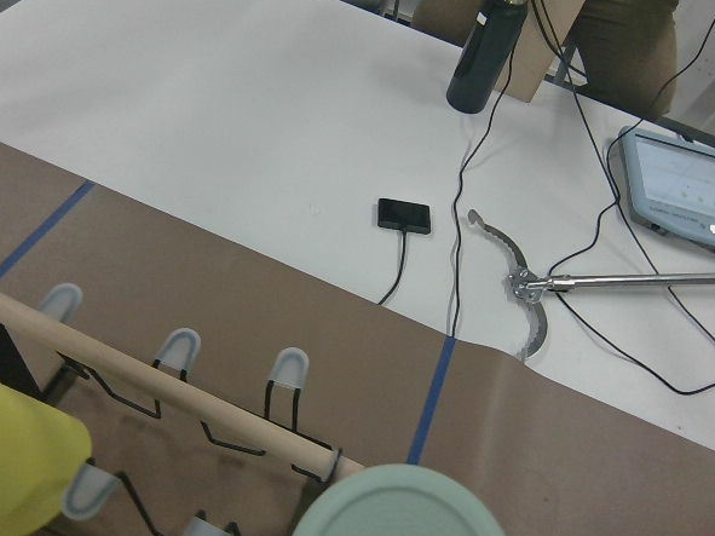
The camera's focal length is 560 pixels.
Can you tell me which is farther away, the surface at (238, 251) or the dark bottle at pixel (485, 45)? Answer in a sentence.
For the surface at (238, 251) versus the dark bottle at pixel (485, 45), the deeper object is the dark bottle at pixel (485, 45).
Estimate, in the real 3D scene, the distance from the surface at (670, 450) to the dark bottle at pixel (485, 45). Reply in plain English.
Straight-line distance, the surface at (670, 450) to the dark bottle at pixel (485, 45): 61.6 cm.
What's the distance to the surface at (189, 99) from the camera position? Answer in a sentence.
The camera depth at the surface at (189, 99) is 82.9 cm.
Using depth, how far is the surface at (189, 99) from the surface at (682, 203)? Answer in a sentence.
From the surface at (189, 99) to the surface at (682, 203) it is 77.4 cm.
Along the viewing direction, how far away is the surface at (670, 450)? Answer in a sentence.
The distance from the camera to the surface at (670, 450) is 52.8 cm.
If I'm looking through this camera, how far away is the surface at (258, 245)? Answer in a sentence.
Looking through the camera, the surface at (258, 245) is about 69.9 cm away.
